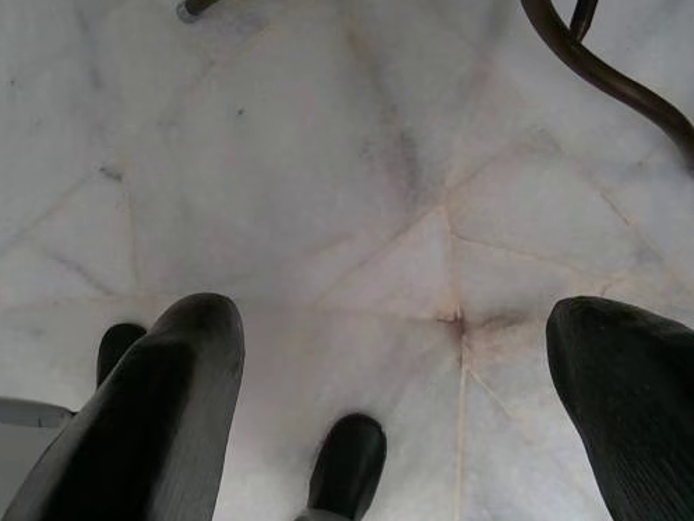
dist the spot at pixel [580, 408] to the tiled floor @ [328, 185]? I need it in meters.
0.605 meters
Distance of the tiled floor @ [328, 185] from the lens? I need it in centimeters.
68.2 centimeters
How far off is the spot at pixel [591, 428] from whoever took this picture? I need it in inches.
3.4 inches
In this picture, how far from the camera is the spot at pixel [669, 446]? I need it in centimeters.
6.9 centimeters
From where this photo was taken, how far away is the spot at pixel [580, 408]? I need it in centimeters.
9.1 centimeters
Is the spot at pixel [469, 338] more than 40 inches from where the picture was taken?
no
